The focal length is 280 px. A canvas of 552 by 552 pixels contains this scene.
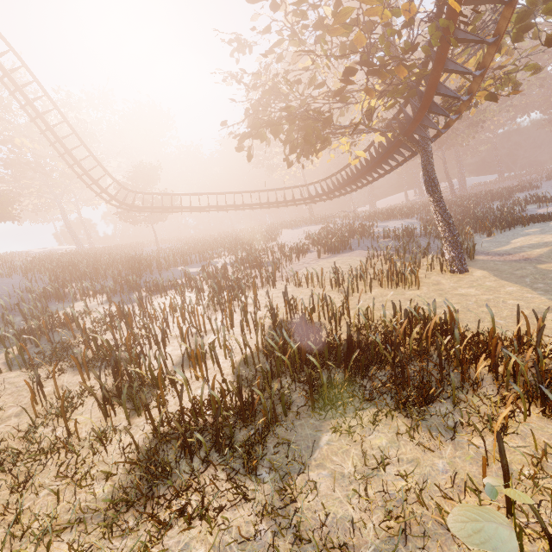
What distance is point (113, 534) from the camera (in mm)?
4133

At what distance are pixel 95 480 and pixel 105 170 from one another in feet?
82.7

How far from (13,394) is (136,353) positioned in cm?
353

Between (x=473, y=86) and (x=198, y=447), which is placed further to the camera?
(x=473, y=86)

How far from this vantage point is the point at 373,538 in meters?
3.68

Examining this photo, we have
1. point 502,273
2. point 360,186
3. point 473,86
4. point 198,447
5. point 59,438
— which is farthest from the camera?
point 360,186

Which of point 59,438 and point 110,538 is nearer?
point 110,538

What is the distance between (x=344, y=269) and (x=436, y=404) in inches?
428

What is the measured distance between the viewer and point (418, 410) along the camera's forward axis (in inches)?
228

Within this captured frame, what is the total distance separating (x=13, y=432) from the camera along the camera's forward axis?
21.6 ft

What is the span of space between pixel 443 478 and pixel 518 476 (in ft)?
3.35

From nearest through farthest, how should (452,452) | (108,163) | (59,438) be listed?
(452,452) → (59,438) → (108,163)

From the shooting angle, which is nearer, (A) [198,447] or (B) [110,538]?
(B) [110,538]

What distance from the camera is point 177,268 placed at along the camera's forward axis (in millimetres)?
23281

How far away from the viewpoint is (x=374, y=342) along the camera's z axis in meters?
7.88

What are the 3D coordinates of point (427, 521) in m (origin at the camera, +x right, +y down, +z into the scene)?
(2.16, 3.50, 3.93)

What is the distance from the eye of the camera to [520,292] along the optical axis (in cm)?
1005

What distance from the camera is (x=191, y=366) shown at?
839cm

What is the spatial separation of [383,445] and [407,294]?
7595 millimetres

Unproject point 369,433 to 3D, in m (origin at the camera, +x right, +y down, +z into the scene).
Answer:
(1.85, 3.11, 5.46)

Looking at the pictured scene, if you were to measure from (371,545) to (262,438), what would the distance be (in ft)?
7.66

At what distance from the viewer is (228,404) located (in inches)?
257

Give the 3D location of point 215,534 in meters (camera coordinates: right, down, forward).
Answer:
(-0.89, 3.79, 4.05)
